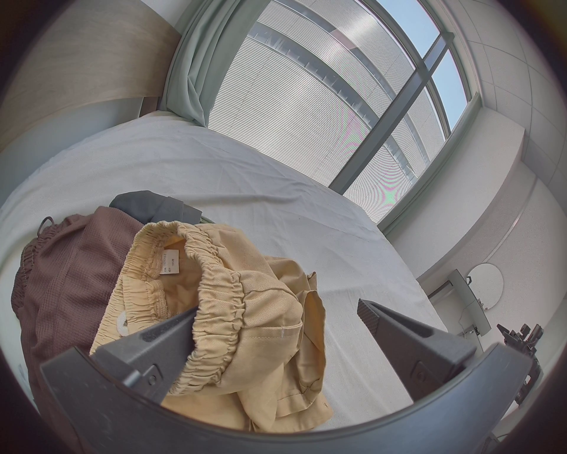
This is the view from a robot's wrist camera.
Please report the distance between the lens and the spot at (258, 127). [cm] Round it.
96 centimetres.
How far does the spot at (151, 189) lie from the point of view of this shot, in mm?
253 millimetres.
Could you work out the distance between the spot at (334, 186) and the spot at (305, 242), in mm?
1246 millimetres.
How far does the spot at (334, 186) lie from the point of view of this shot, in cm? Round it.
150 centimetres.
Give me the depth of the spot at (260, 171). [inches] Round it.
26 inches.
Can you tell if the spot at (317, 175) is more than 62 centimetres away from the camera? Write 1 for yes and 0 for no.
1
